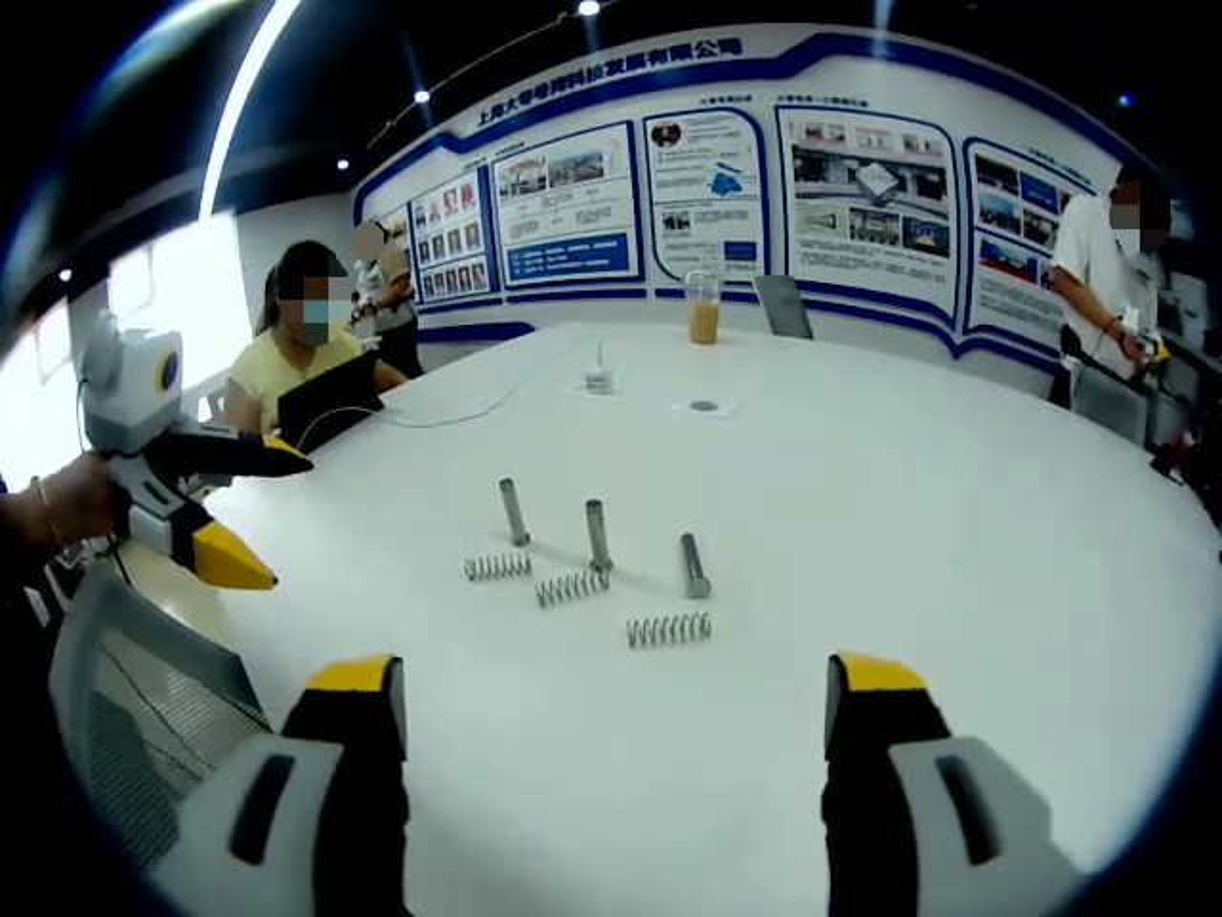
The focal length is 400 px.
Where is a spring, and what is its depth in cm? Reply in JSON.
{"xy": [583, 583], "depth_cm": 28.1}
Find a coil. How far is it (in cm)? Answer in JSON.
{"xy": [499, 564], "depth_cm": 30.4}
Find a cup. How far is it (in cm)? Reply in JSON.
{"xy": [701, 285], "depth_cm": 82.9}
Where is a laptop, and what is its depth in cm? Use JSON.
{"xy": [337, 400], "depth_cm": 59.3}
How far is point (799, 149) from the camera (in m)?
1.39
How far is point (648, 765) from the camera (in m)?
0.16
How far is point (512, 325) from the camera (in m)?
2.96
